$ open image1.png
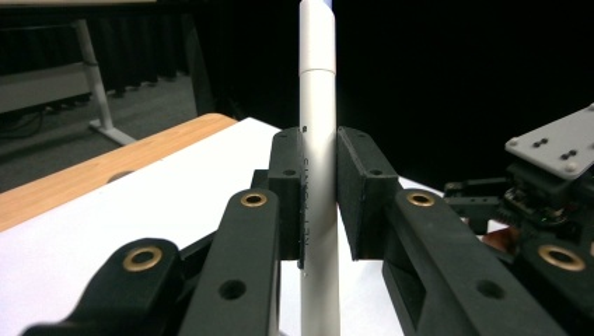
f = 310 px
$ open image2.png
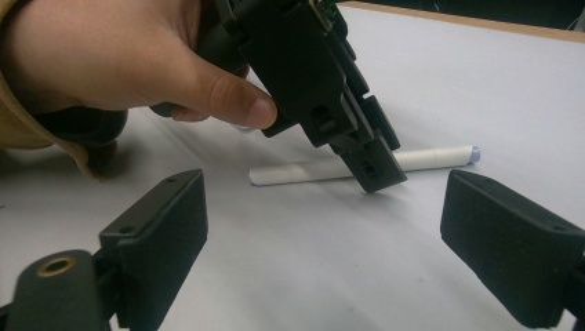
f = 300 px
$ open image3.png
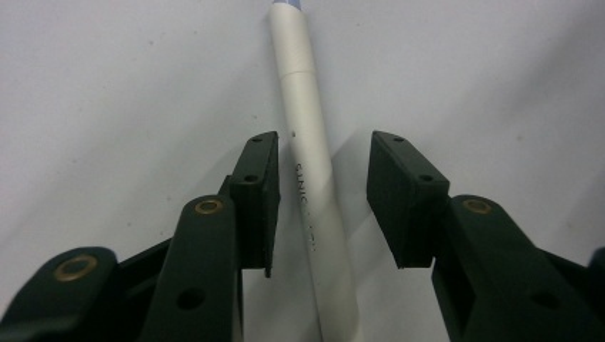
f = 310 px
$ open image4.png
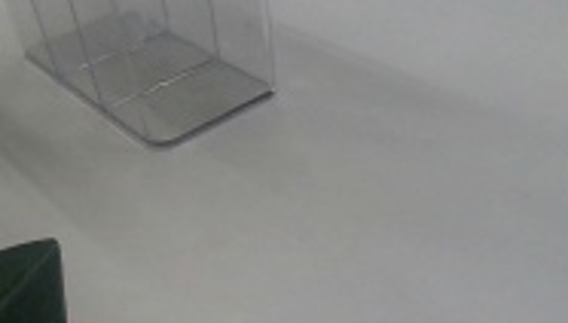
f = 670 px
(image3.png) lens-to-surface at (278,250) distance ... 111 mm
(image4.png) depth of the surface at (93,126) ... 264 mm
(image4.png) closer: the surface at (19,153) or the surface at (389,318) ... the surface at (389,318)
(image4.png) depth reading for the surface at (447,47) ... 298 mm
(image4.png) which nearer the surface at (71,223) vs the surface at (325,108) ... the surface at (71,223)
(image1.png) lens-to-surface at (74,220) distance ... 335 mm
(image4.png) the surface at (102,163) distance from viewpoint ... 241 mm
